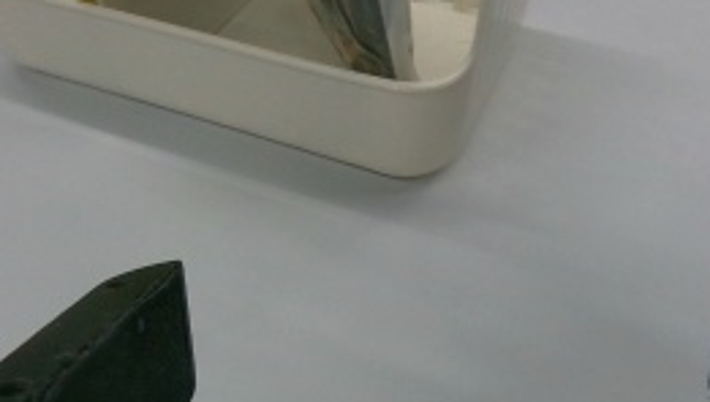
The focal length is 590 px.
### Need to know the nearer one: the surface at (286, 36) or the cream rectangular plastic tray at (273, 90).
The cream rectangular plastic tray at (273, 90)

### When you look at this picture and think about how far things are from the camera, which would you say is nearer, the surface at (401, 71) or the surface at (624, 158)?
The surface at (401, 71)

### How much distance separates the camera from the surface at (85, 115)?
~256 millimeters

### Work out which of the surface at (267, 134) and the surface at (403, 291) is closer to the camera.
The surface at (403, 291)

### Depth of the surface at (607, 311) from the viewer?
~181 millimeters

